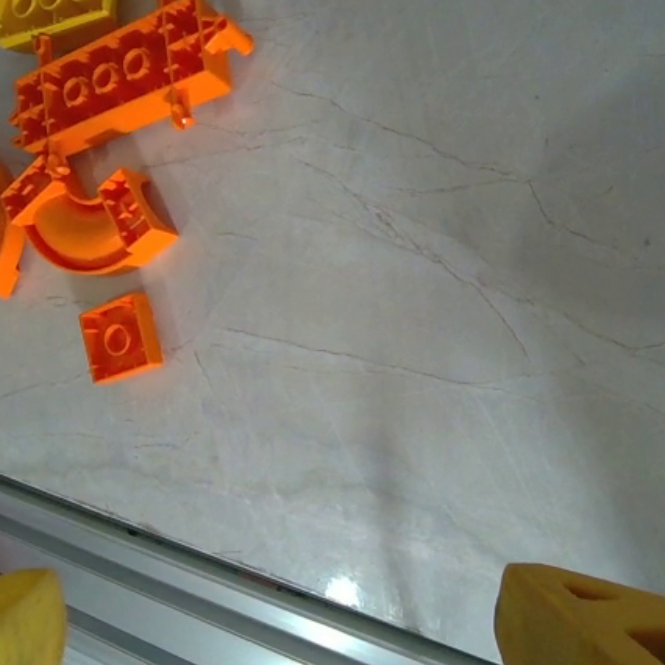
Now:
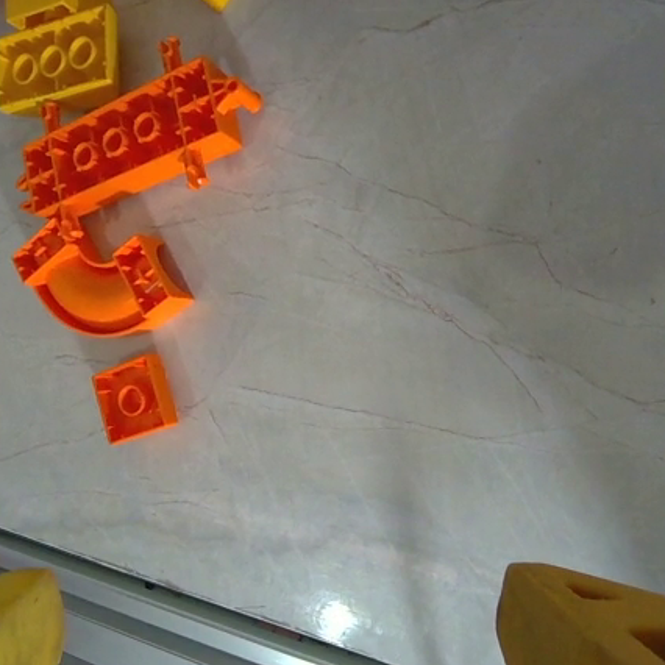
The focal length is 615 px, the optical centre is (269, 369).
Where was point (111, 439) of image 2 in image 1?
[95, 378]
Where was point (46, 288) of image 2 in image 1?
[33, 227]
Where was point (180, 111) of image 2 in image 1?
[169, 49]
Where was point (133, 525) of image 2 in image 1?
[116, 468]
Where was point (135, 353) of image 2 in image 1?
[122, 293]
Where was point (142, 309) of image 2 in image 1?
[125, 243]
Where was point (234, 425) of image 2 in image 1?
[219, 368]
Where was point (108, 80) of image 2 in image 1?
[105, 12]
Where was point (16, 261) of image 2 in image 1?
[4, 200]
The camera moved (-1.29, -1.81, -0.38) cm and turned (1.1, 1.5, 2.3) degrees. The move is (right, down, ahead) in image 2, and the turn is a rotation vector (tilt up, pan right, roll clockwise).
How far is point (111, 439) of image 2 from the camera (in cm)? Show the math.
Same point in image 1: (95, 378)
Lens distortion: small
Corrected for the turn = (95, 378) rotated by (-1.1, -1.5, -2.3) degrees = (78, 397)
Parallax in y = 397 - 439 = -42 px
Pixels from centre = 397 - 369 = 28 px
Depth = (focal length * move down - pixels from centre * move ahead) / parallax = (615 * (-1.81) - 28 * (-0.38)) / (-42) = (-1113.15 - (-10.64)) / (-42) = -1102.51 / (-42) = 26.3 cm
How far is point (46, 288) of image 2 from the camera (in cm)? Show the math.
Same point in image 1: (33, 227)
Lens distortion: small
Corrected for the turn = (33, 227) rotated by (-1.1, -1.5, -2.3) degrees = (10, 248)
Parallax in y = 248 - 288 = -40 px
Pixels from centre = 248 - 369 = -121 px
Depth = (focal length * move down - pixels from centre * move ahead) / parallax = (615 * (-1.81) - (-121) * (-0.38)) / (-40) = (-1113.15 - 45.98) / (-40) = -1159.13 / (-40) = 29.0 cm
